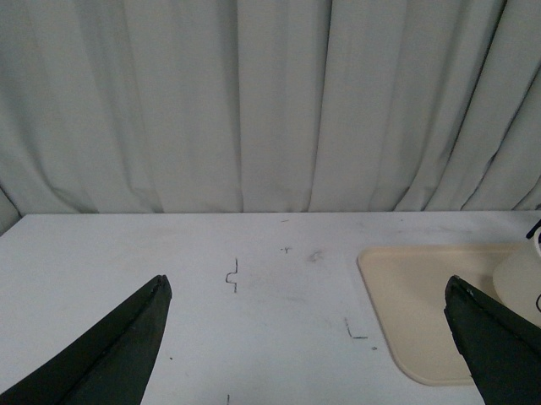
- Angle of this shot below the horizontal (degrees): 30
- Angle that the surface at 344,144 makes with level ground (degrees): 80
